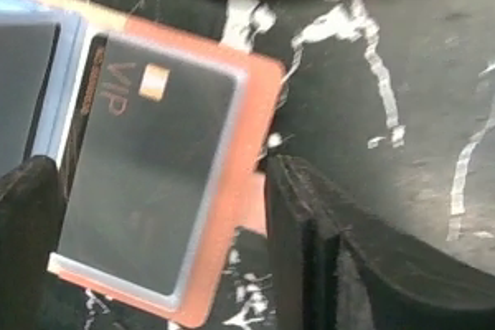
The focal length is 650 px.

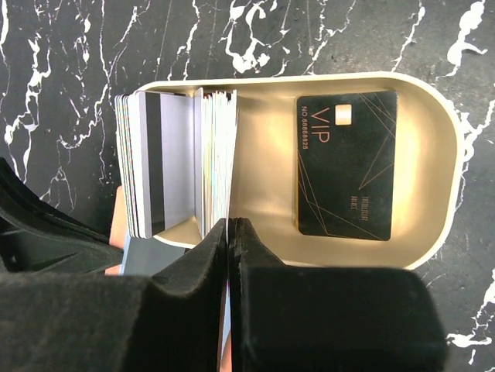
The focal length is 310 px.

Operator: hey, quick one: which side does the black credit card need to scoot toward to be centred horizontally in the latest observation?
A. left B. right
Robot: A.
